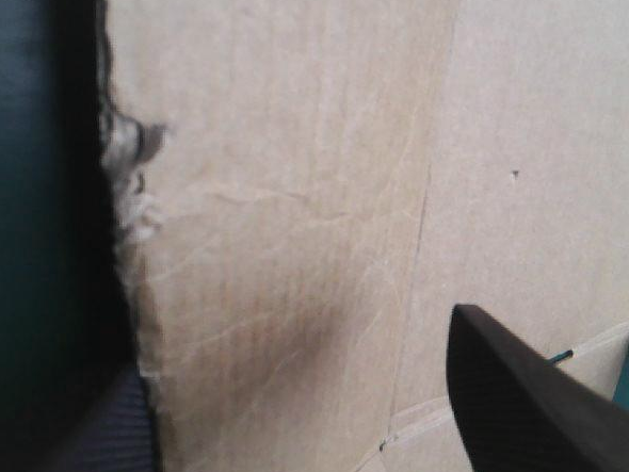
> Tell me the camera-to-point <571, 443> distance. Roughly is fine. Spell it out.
seven centimetres
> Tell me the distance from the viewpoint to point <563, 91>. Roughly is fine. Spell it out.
eighteen centimetres
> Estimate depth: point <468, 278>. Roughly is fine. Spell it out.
nineteen centimetres
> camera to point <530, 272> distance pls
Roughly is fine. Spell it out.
twenty-one centimetres
